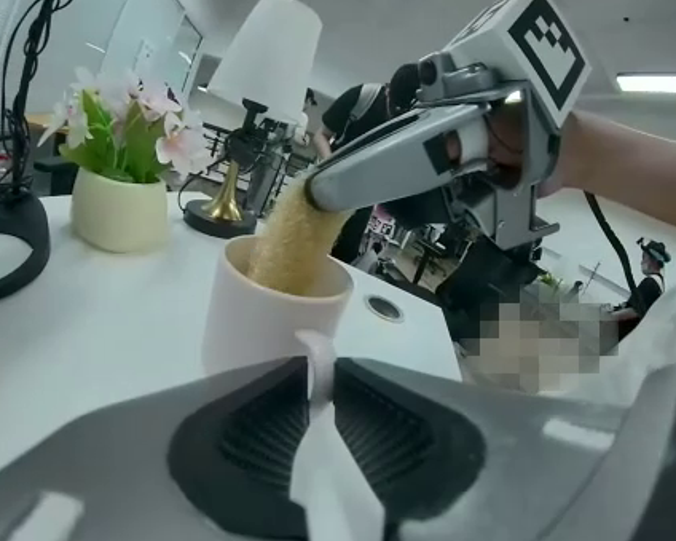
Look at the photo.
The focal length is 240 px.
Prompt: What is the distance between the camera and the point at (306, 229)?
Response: 13.8cm

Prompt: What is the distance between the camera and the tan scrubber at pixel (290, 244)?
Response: 13.9cm

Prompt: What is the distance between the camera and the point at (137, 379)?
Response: 12.0cm

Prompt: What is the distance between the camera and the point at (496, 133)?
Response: 10.7cm

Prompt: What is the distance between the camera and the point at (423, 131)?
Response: 10.3cm

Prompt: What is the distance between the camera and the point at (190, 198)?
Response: 41.8cm

